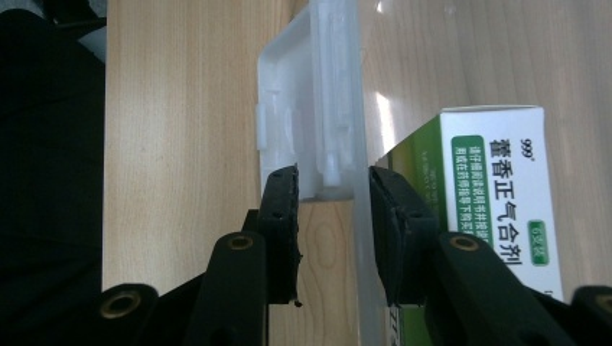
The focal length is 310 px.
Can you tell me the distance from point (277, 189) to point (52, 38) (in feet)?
0.788

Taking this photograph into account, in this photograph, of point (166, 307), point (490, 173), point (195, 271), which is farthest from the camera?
point (195, 271)

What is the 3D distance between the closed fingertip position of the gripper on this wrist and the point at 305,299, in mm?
88

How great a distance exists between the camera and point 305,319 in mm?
172

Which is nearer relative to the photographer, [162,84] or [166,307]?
[166,307]

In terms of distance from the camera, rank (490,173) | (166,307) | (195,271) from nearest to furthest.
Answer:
(166,307)
(490,173)
(195,271)

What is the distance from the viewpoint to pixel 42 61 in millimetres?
215

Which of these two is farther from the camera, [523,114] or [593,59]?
[593,59]

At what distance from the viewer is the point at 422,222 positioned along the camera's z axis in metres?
0.069

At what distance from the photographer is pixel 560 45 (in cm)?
18.3

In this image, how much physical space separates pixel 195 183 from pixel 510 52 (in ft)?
0.661

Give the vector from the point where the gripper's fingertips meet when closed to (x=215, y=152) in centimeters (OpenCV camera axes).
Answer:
(-6.2, -1.9, 7.3)

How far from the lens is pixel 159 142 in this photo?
0.617 ft

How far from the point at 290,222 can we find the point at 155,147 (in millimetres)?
142

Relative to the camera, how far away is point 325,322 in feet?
0.561

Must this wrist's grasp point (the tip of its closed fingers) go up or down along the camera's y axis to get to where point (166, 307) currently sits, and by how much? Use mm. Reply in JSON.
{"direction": "down", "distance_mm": 20}

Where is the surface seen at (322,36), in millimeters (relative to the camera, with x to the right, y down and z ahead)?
(5, -36, 83)

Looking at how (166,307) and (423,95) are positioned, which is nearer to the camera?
(166,307)

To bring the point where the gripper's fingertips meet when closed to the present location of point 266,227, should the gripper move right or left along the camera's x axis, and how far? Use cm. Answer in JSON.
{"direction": "left", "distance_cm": 1.8}

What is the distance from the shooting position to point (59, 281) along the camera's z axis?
19.8 cm

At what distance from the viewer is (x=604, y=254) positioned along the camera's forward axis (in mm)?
169

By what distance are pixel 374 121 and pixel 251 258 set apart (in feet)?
0.451

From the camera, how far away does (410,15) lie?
19.0 centimetres

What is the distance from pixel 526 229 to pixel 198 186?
0.518 ft

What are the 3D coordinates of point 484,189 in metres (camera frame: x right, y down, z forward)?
(0.048, 0.005, 0.083)

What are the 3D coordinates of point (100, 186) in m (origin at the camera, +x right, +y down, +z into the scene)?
(-0.131, 0.009, 0.199)

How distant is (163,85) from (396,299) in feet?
0.592
